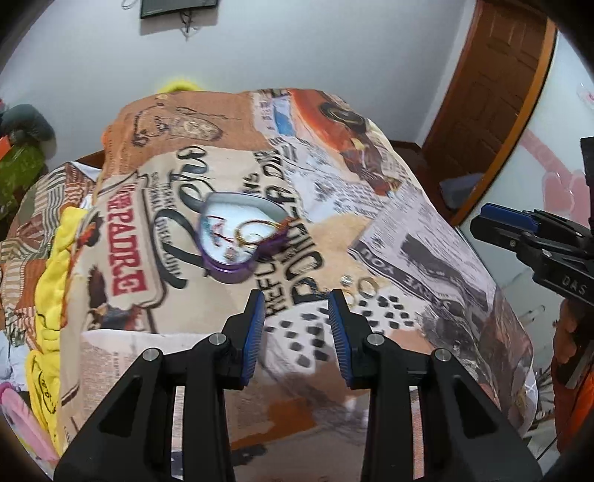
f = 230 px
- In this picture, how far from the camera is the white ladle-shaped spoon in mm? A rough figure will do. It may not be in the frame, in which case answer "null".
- null
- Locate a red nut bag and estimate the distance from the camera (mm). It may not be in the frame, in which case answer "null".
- null
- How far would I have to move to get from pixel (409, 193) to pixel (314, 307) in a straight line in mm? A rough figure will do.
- 337 millimetres
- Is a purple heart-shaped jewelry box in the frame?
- yes
